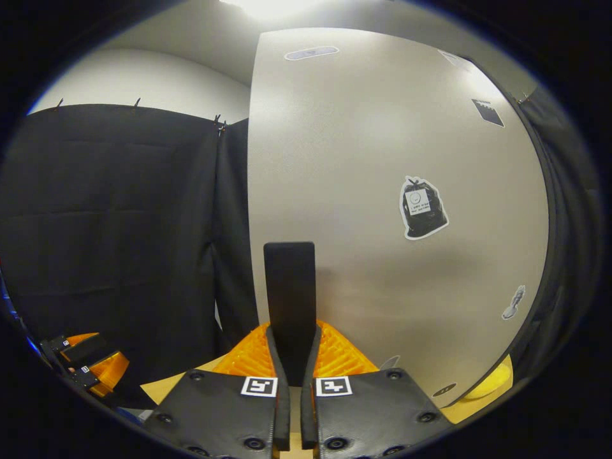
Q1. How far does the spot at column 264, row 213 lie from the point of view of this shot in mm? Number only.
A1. 199

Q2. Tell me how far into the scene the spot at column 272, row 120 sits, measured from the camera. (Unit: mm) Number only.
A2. 200

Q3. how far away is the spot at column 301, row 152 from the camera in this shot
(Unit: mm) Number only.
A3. 194

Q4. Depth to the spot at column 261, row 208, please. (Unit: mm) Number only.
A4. 200

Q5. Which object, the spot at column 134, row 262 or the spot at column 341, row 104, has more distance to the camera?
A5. spot at column 134, row 262

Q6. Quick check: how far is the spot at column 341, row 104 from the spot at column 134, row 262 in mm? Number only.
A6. 1010

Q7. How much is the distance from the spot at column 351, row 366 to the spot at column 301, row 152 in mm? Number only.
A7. 205

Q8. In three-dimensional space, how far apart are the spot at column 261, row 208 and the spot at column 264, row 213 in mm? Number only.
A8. 7

